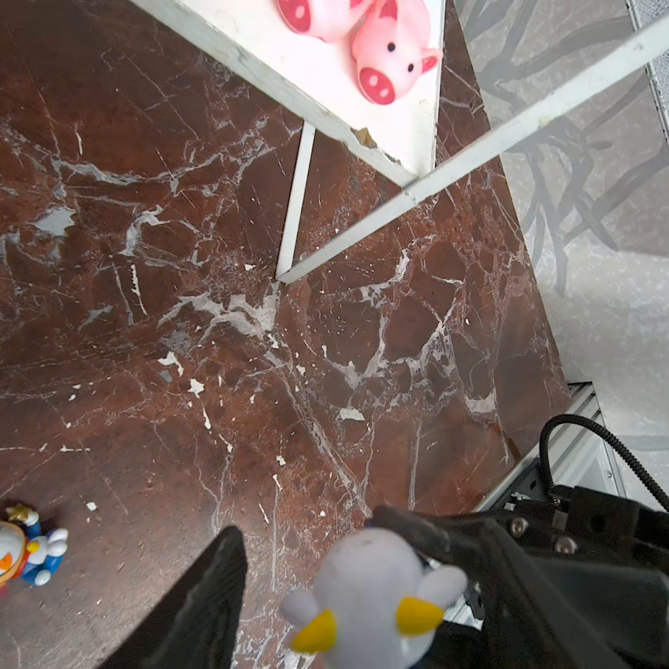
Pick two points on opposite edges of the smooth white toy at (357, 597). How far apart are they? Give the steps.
Physical size ~ 2.7 cm
Opposite edges: (318, 573), (430, 642)
Size in pixels = sqrt((430 - 318)**2 + (642 - 573)**2) = 132 px
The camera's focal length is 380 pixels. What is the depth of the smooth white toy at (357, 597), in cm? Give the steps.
Distance = focal length * physical size / size in pixels = 380 * 2.7 / 132 = 7.8 cm
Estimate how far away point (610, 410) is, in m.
0.629
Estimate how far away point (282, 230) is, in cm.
32.1
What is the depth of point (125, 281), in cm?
24.4
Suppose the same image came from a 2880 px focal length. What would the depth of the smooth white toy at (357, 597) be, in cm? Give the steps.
Distance = focal length * physical size / size in pixels = 2880 * 2.7 / 132 = 58.9 cm
